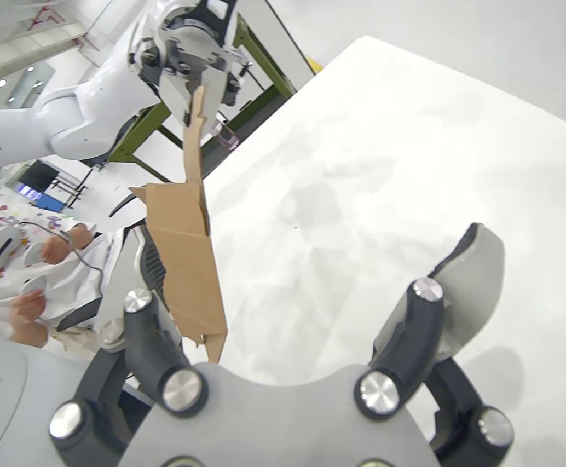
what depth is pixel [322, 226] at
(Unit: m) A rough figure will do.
About 0.36 meters.
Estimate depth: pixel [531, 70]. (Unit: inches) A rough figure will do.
About 30 inches.
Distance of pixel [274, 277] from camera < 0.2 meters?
No.
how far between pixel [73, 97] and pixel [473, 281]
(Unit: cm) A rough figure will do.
About 57 centimeters.
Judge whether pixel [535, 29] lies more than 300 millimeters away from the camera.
Yes.
